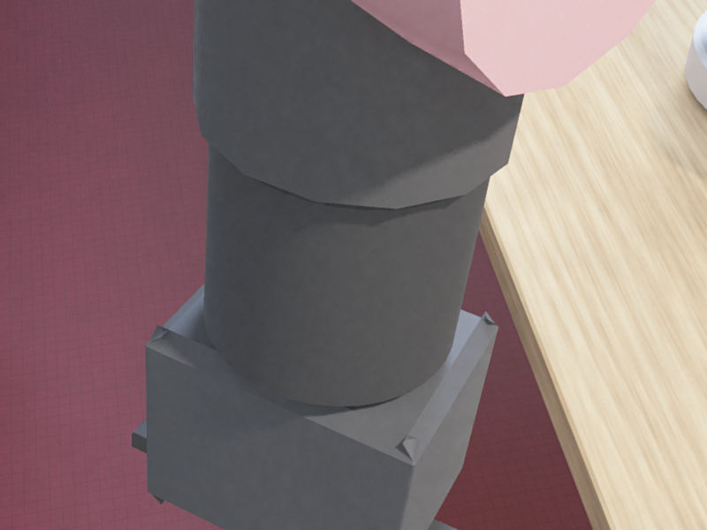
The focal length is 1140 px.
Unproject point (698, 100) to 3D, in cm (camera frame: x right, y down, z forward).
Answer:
(23.9, -11.4, 78.7)

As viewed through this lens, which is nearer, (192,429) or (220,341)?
(220,341)

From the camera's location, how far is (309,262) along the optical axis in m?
0.212

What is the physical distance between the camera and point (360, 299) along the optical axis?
21.7 cm

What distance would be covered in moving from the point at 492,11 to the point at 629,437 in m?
0.492

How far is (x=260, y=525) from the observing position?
27.1cm

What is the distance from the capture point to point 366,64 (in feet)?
0.593

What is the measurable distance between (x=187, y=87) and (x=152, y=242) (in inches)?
16.23

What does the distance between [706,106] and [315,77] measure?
25.65 inches

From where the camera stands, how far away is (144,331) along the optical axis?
5.960 feet

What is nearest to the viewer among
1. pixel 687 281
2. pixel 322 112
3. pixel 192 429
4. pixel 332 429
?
pixel 322 112

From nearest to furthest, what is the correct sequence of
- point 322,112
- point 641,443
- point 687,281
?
point 322,112, point 641,443, point 687,281

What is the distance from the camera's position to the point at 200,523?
5.224 ft

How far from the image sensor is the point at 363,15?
0.175 metres

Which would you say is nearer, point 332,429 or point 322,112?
point 322,112

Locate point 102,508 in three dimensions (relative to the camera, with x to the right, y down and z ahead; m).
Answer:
(-0.355, 0.345, 1.607)

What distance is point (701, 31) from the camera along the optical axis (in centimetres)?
78.9

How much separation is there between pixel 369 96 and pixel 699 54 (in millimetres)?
648

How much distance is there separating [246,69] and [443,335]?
0.077 meters

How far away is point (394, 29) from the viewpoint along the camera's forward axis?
175 mm

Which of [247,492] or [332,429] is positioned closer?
[332,429]

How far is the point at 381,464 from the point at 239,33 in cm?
9.8

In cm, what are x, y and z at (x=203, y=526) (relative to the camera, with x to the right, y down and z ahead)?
(-21.0, 36.7, 158.9)
